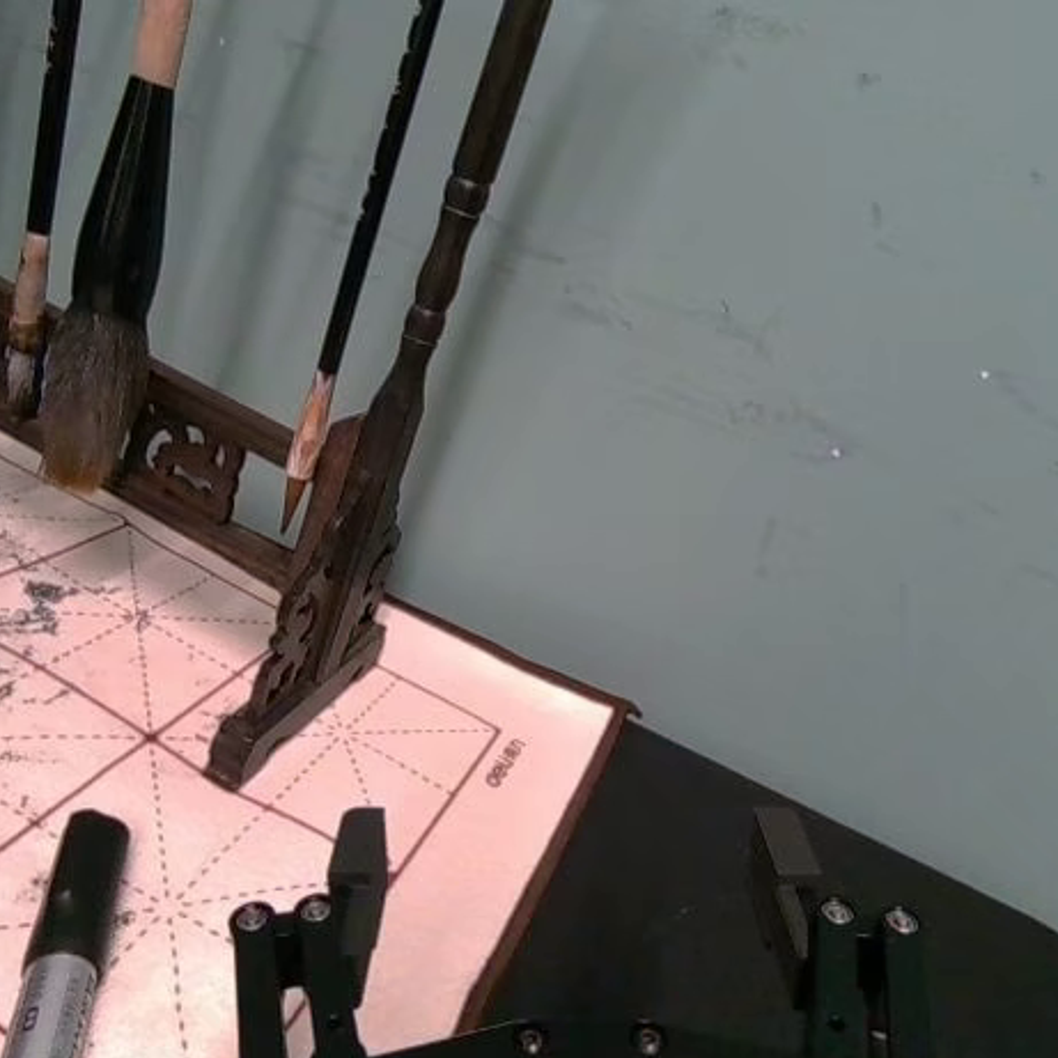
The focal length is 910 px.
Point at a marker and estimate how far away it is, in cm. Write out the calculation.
Location: (76, 916)
Edge pixels: (26, 951), (101, 970)
Size in the image = sqrt((101 - 26)**2 + (970 - 951)**2) = 77 px
Physical size ~ 1.9 cm
Distance from the camera = focal length * physical size / size in the image = 910 * 1.9 / 77 = 22.5 cm
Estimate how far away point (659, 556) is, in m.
0.411
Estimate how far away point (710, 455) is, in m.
0.392
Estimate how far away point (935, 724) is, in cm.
39.7
